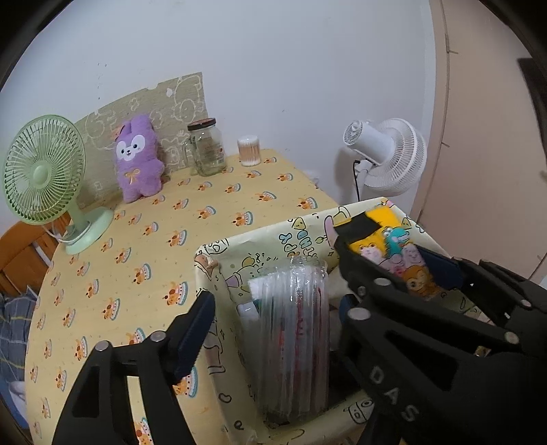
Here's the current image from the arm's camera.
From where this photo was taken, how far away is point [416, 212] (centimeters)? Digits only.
106.0

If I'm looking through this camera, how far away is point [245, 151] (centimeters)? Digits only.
49.7

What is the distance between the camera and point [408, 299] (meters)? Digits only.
0.063

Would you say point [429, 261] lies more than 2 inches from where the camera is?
Yep

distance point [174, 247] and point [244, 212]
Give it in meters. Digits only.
0.133

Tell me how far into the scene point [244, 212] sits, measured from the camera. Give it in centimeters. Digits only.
36.1

